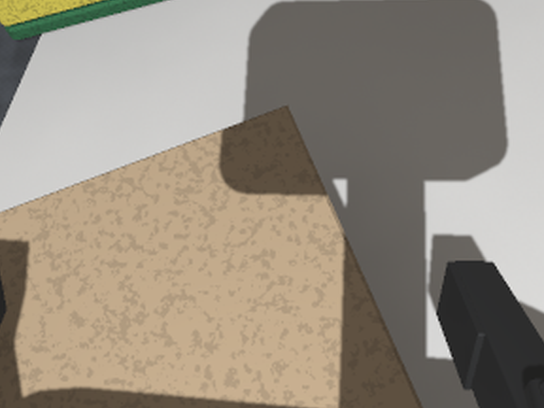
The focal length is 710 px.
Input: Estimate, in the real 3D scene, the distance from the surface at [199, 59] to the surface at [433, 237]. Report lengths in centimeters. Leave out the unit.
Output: 8.9
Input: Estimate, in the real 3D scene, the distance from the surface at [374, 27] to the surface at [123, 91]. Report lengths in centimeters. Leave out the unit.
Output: 7.7
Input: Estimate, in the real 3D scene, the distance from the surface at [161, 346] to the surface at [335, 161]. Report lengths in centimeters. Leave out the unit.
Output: 7.6
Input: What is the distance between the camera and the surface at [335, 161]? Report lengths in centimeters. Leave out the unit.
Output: 19.1
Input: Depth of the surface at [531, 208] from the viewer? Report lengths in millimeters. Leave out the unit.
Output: 177
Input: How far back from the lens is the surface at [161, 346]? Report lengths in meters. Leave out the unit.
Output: 0.138
